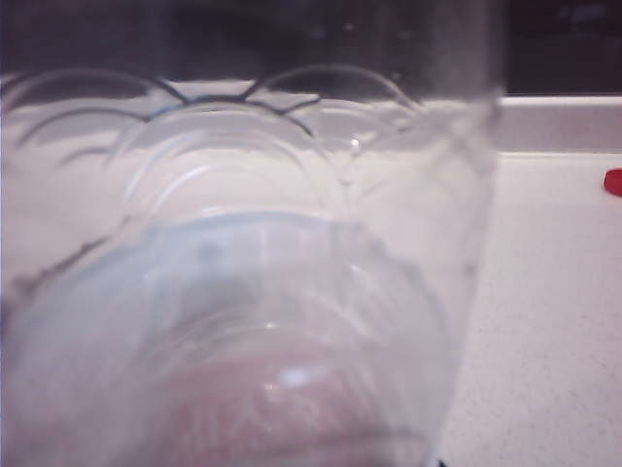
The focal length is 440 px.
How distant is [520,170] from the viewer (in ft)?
1.42

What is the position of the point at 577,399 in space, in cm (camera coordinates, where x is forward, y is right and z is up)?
(20.2, 11.9, -7.6)

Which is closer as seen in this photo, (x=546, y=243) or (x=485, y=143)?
(x=546, y=243)

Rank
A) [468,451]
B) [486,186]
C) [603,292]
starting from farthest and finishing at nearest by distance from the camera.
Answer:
1. [486,186]
2. [603,292]
3. [468,451]

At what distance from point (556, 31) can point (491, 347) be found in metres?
0.35

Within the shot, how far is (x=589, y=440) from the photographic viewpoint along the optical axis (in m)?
0.18

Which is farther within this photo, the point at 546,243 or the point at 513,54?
the point at 513,54

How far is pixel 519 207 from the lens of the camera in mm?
365

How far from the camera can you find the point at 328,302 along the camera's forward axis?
382mm

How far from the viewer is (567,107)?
1.437 feet

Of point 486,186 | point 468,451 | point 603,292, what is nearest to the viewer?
point 468,451

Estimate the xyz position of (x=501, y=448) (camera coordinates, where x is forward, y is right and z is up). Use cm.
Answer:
(18.3, 7.6, -8.9)

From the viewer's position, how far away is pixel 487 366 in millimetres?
221

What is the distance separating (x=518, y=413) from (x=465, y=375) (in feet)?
0.09

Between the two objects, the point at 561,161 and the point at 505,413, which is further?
the point at 561,161

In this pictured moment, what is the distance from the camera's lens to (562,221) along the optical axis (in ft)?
1.12

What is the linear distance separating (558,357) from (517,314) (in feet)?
0.11

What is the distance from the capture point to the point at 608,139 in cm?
44.5

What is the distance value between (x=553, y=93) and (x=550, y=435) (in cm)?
38.2

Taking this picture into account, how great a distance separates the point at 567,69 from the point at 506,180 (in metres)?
0.14

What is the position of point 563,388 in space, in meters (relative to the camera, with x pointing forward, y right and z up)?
(0.207, 0.115, -0.073)

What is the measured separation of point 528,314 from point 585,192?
192 millimetres

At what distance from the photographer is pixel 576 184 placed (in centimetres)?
40.0
